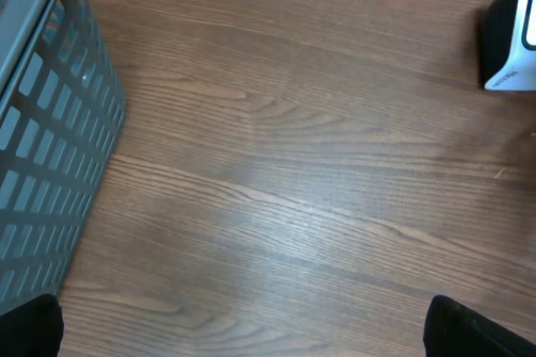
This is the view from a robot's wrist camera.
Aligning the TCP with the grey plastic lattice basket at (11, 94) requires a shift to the left.
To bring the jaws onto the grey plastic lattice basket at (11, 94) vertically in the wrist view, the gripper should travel 3.8 cm up.
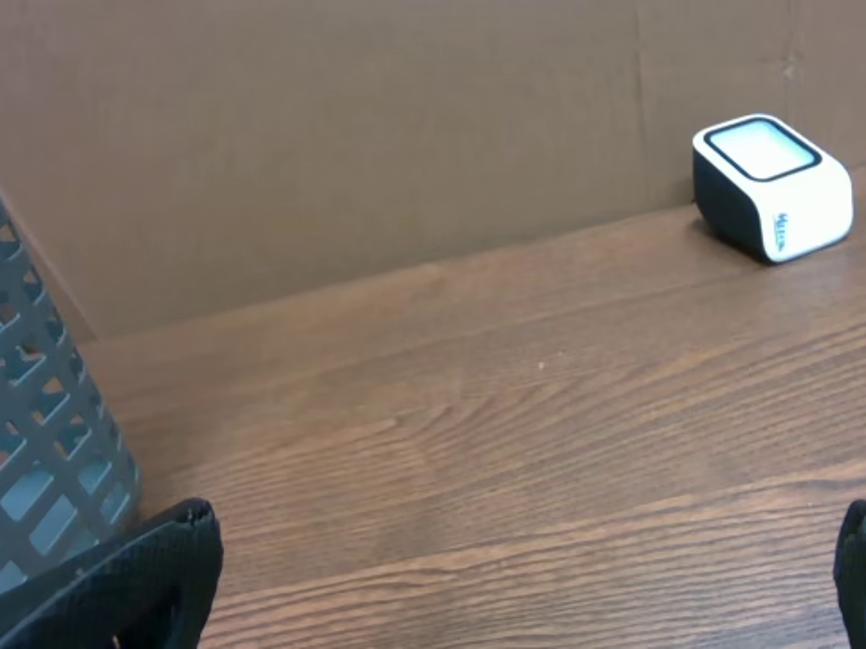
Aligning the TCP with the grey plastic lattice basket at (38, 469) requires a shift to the left.
